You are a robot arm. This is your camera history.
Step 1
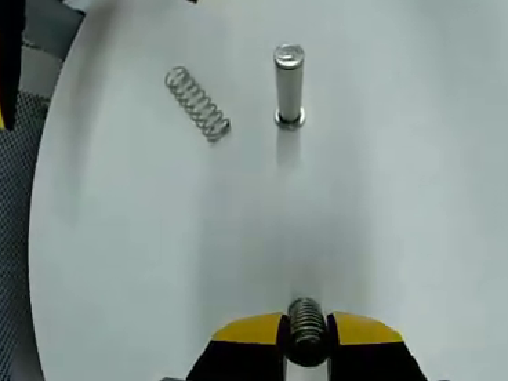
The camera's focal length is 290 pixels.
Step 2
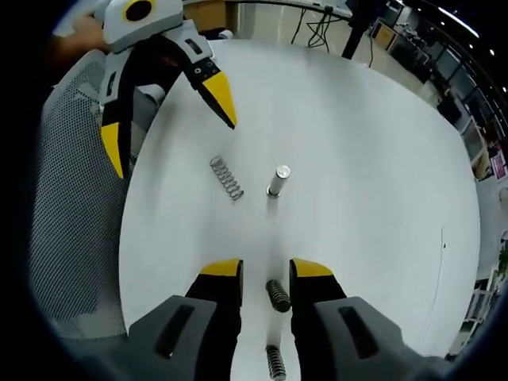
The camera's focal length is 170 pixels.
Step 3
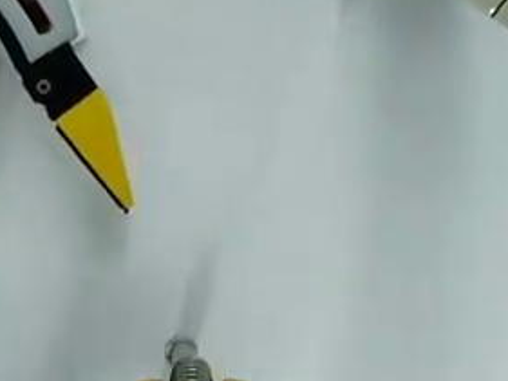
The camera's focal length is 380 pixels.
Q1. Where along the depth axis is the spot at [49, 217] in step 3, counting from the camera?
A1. about 18.7 cm

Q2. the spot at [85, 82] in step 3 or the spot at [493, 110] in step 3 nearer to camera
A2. the spot at [85, 82] in step 3

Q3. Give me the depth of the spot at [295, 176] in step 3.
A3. about 23.3 cm

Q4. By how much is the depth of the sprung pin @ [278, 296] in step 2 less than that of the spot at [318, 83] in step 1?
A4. 4.9 cm

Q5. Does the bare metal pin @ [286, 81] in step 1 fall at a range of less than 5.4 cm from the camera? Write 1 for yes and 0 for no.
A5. 0

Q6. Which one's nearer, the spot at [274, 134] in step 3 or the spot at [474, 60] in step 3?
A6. the spot at [274, 134] in step 3

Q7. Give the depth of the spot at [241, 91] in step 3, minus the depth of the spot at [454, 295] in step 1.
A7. 11.4 cm

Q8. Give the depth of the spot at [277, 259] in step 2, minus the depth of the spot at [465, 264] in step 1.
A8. 3.7 cm

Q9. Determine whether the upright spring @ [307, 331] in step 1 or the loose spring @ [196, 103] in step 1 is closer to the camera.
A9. the upright spring

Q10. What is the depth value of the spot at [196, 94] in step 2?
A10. about 23.5 cm

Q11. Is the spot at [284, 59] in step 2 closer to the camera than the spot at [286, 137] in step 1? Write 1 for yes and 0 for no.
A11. 0

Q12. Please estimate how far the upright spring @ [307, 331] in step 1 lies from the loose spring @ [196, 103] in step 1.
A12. about 13.6 cm

